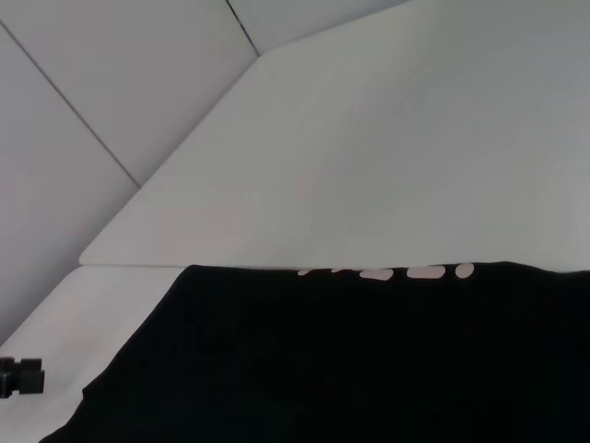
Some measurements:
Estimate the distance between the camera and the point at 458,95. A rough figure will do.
62 cm
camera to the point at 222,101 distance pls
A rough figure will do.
104 cm
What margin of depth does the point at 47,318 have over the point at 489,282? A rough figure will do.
34 cm
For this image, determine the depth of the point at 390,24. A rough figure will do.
89 cm
